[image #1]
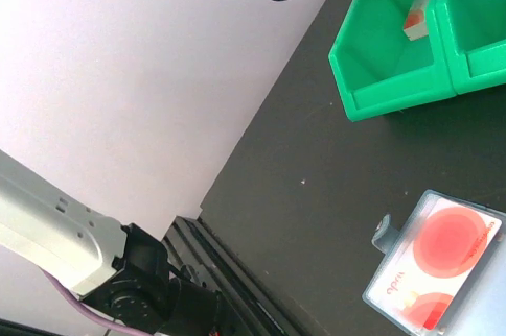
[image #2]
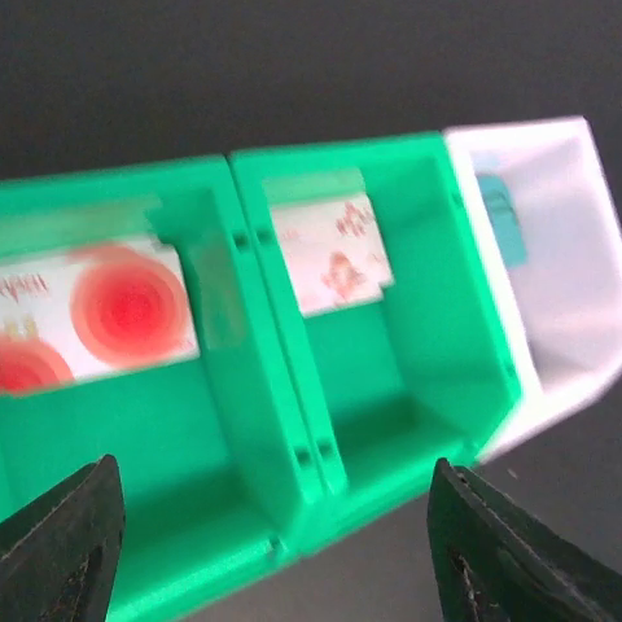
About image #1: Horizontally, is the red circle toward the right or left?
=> right
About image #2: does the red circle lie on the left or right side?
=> left
